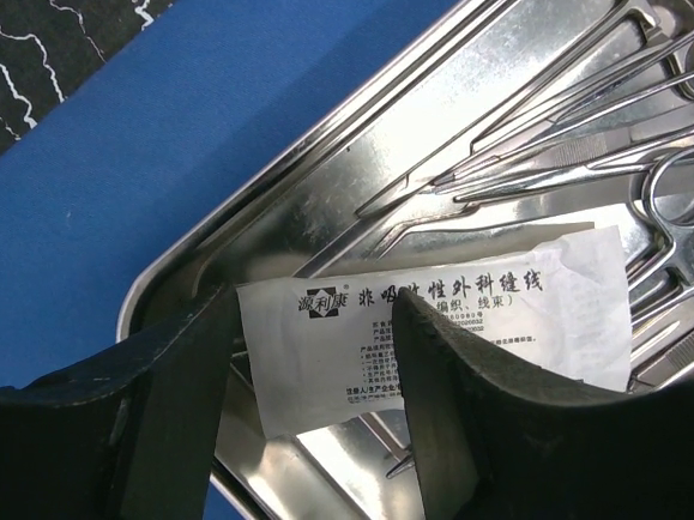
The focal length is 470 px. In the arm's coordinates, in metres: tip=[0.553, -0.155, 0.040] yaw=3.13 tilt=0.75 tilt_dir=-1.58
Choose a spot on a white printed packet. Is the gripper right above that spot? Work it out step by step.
White printed packet: pixel (550, 303)
Where the gripper would land: (311, 292)
Error right in the picture ≈ 0.077 m
Error up in the picture ≈ -0.004 m
Picture right, in the arm's axes = (cos(yaw), sin(yaw)) = (cos(3.13), sin(3.13)) = (-1.000, 0.012)
Picture up, in the arm's axes = (-sin(yaw), cos(yaw)) = (-0.012, -1.000)
Move = error right * picture right + error up * picture up = 0.077 * (-1.000, 0.012) + (-0.004) * (-0.012, -1.000) = (-0.077, 0.005) m
Target = tip + move = (0.553, -0.155) + (-0.077, 0.005) = (0.476, -0.150) m
Length of the move = sqrt((-0.077)^2 + 0.005^2) = 0.077 m
Lined up (within 0.02 m)? 0.077 >= 0.02, so no
